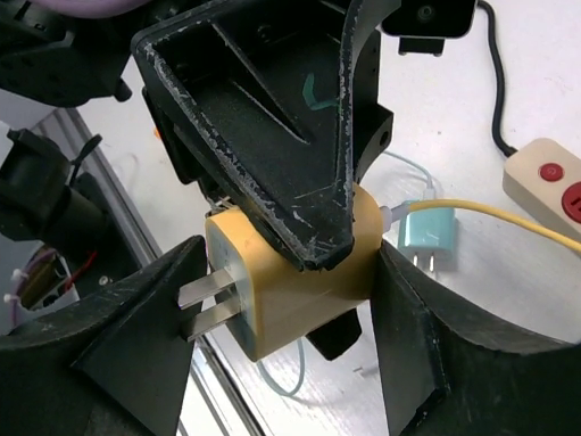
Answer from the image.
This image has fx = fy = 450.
In three-dimensional space, how far apart are the spot at pixel <318, 246> and the spot at pixel <89, 222> (metres)? Digits only.
0.440
Tell me the distance from the camera to the spot at pixel <430, 280>. Give it in metres. Digits only.
0.104
Determine whether the spot at pixel <89, 222> is positioned farther from the camera than the spot at pixel <386, 6>.
Yes
